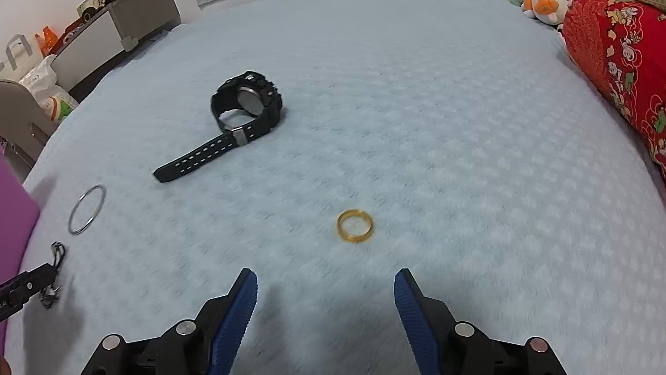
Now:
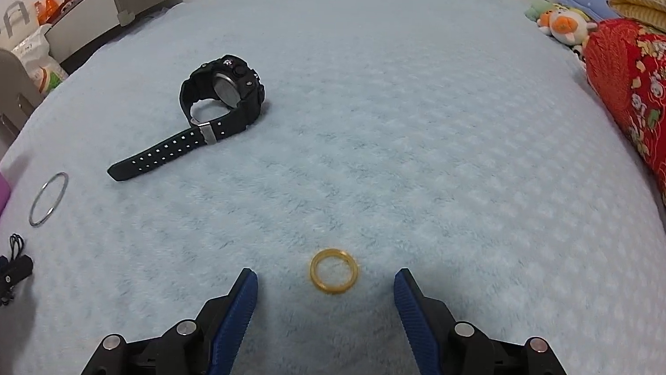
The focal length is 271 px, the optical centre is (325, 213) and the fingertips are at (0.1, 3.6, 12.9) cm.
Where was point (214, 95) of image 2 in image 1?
[238, 106]
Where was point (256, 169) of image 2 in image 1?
[285, 160]
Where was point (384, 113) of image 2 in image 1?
[385, 107]
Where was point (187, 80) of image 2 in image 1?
[215, 94]
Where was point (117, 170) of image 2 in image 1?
[162, 173]
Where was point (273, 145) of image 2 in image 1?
[295, 141]
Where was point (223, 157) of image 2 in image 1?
[255, 154]
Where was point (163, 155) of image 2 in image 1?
[203, 157]
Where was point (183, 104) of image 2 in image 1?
[214, 114]
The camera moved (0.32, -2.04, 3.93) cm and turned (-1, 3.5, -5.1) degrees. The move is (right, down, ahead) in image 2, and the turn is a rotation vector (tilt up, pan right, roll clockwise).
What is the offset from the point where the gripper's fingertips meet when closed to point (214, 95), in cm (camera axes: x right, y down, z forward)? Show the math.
Same point in image 1: (238, 106)
Lens distortion: too large to triangulate
Depth by eye ≈ 20.1 cm
Right of the camera ≈ -9.5 cm
Down from the camera ≈ -10.0 cm
From the fingertips = (right, down, depth) - fingertips = (-9.5, -10.0, 20.1) - (0.1, 3.6, 12.9) = (-9.6, -13.6, 7.2) cm
Between the fingers? no
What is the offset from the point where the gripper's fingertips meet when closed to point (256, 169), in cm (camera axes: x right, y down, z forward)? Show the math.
Same point in image 1: (285, 160)
Lens distortion: small
Without the rotation = (285, 160) rotated by (1, -3.5, 5.1) degrees = (273, 150)
Shift in y = 150 - 169 = -19 px
Pixels from centre = 150 - 213 = -63 px
Depth = (focal length · move down - pixels from centre · move ahead) / shift = (271 · (-2.04) - (-63) · 3.93) / (-19) = (-552.84 - (-247.59)) / (-19) = -305.25 / (-19) = 16.1 cm
Right of the camera = (x - centre x) · depth / focal length = (256 - 325) · 16.1 / 271 = -4.1 cm
Down from the camera = (y - centre y) · depth / focal length = (169 - 213) · 16.1 / 271 = -2.6 cm
From the fingertips = (right, down, depth) - fingertips = (-4.1, -2.6, 16.1) - (0.1, 3.6, 12.9) = (-4.2, -6.2, 3.2) cm
Between the fingers? no
